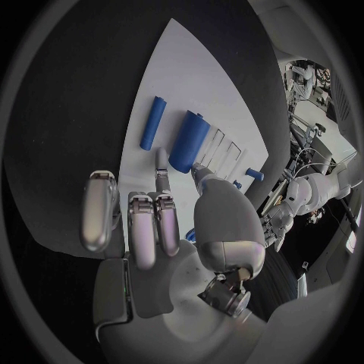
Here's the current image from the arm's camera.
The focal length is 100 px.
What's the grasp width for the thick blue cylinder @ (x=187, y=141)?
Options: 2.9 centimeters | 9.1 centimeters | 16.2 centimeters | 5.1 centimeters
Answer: 2.9 centimeters
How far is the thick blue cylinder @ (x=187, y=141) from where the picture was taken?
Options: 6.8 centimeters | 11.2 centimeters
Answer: 11.2 centimeters
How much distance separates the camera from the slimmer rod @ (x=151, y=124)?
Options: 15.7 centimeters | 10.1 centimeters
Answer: 10.1 centimeters
